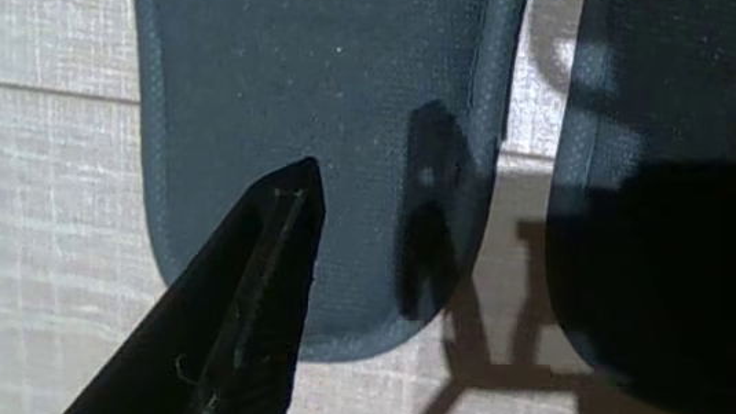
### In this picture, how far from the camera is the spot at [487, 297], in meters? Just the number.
0.205

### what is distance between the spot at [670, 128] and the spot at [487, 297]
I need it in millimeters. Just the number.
59

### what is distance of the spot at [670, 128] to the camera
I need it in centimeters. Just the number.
17.6

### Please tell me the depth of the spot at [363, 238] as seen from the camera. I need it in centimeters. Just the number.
19.9

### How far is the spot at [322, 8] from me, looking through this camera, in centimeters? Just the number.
18.4

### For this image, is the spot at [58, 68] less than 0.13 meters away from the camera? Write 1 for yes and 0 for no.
0

